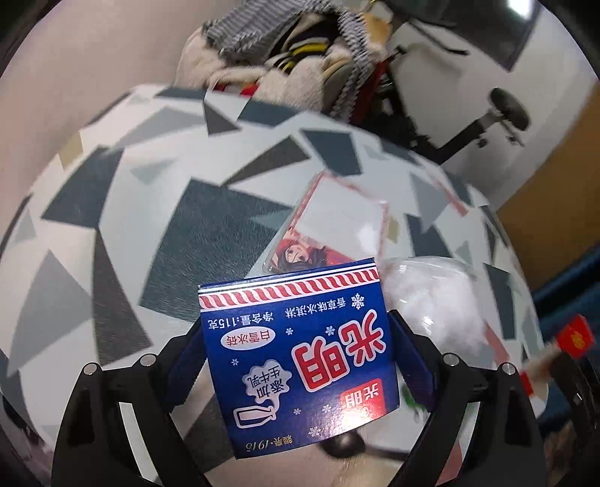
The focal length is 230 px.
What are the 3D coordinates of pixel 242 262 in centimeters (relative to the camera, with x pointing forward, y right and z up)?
(19.4, -4.8, -1.1)

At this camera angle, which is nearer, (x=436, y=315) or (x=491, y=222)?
(x=436, y=315)

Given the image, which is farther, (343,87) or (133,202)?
(343,87)

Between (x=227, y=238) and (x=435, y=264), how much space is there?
192 millimetres

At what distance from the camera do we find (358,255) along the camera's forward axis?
0.224 meters

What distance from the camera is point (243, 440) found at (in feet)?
0.229

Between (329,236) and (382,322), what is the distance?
13.6 cm

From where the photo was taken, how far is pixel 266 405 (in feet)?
0.256

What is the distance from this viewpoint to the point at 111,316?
133mm

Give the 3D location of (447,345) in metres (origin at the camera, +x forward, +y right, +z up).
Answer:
(0.149, 0.122, -0.079)

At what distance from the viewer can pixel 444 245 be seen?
29.0cm

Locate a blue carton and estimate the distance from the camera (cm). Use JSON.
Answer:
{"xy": [300, 348], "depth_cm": 8.9}

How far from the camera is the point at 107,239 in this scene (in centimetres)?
16.2

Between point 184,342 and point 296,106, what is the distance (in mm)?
542

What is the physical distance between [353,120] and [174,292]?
0.888 metres

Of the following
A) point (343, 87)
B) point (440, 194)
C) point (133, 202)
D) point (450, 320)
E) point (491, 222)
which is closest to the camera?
point (450, 320)

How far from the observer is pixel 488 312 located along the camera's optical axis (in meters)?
0.247

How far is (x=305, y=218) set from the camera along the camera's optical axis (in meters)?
0.231
